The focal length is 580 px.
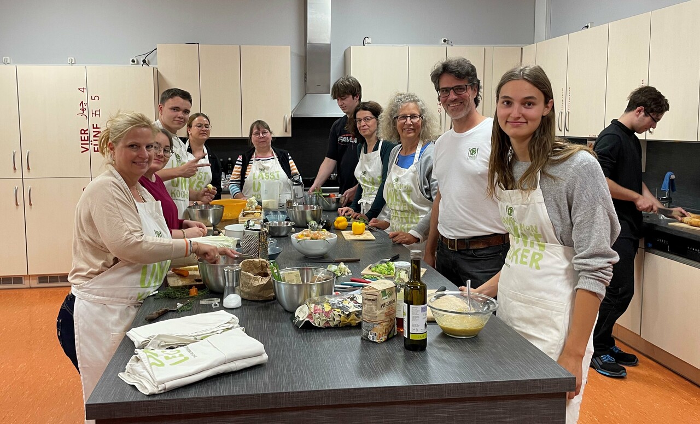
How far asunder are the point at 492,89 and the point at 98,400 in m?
5.23

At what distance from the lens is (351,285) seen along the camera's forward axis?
202 cm

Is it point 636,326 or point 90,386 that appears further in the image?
point 636,326

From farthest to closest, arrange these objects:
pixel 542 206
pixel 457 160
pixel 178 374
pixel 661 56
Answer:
pixel 661 56 → pixel 457 160 → pixel 542 206 → pixel 178 374

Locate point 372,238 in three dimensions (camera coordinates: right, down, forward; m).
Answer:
(0.11, 0.14, 2.96)

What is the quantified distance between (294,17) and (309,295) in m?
4.88

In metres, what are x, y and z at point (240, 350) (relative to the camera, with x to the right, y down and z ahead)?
(-0.26, 0.34, 1.39)

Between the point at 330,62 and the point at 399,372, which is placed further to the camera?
the point at 330,62

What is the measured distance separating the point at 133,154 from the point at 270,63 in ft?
12.6

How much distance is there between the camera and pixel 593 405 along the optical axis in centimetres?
315

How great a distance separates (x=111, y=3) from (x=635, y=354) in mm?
5631

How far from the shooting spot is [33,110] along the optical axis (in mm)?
5281

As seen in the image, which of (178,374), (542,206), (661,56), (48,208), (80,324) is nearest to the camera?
(178,374)

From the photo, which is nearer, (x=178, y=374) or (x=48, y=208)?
(x=178, y=374)

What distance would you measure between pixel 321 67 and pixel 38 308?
3.43m

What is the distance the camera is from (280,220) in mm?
3293

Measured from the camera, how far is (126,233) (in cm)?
193

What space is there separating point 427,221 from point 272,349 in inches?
68.0

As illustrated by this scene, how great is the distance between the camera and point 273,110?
18.8ft

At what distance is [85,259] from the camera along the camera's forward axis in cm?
202

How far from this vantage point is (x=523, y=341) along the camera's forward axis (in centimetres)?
160

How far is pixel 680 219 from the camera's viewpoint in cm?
359

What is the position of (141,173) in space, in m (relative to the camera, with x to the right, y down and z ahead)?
(-0.77, -0.14, 2.12)
